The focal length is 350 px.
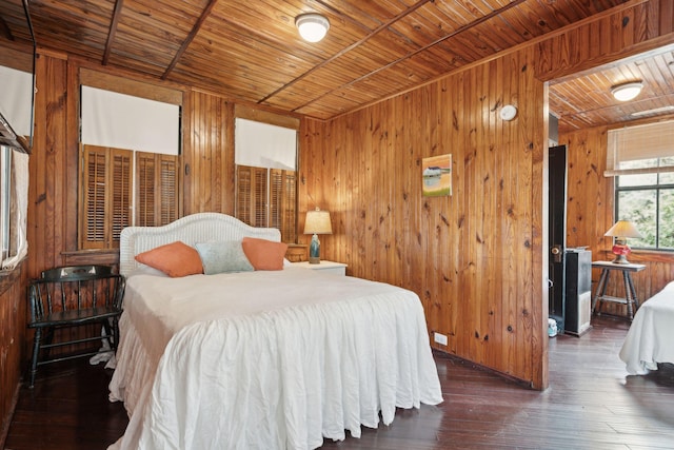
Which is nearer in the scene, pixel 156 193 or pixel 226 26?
pixel 226 26

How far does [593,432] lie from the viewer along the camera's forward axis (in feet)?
6.81

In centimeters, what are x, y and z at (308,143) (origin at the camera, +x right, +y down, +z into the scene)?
(-39, -109, 468)

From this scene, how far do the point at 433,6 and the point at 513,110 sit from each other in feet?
3.49

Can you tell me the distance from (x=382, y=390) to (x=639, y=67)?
3550 mm

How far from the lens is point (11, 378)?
6.86 ft

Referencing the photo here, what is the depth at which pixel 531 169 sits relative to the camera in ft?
8.75

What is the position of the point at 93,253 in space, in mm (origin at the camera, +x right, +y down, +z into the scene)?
(-2228, 260, 3176)

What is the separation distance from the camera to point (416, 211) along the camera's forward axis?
3.57m

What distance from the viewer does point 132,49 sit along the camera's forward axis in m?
2.88

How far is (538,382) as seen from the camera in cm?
261

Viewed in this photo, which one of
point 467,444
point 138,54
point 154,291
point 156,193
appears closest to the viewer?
point 467,444

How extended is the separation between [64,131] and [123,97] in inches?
23.2

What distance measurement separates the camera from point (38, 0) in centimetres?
226

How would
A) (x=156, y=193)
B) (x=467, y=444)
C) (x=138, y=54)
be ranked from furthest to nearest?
(x=156, y=193), (x=138, y=54), (x=467, y=444)

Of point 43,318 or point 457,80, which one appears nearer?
point 43,318

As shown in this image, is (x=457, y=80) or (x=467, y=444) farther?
(x=457, y=80)

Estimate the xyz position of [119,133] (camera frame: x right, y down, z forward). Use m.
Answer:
(-2.07, -0.87, 3.30)

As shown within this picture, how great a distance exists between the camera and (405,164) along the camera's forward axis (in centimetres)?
368

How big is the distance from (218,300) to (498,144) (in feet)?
8.09

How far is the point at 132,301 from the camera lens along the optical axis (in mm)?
2557

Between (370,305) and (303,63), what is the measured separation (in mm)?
2243

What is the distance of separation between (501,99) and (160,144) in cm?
323
